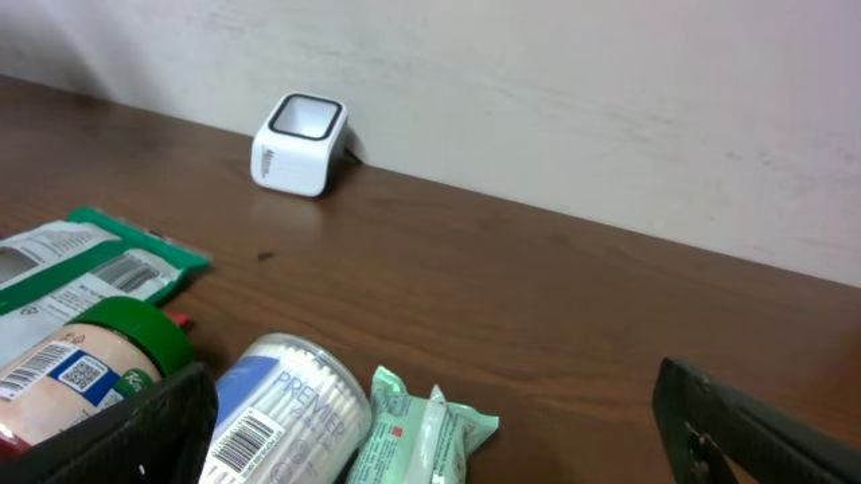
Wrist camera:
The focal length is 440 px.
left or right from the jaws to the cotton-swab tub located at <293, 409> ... left
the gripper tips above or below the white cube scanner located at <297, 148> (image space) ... below
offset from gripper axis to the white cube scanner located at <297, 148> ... 14.7 centimetres left, 3.8 centimetres down
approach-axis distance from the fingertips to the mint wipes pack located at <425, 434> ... 10.0 centimetres
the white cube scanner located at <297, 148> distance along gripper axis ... 41.3 centimetres
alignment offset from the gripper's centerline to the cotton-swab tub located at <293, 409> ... 5.9 centimetres left, 7.8 centimetres down
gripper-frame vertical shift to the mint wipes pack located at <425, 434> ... 12.5 centimetres down
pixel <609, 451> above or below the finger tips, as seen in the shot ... below
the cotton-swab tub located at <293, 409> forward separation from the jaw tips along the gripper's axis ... 7.2 centimetres
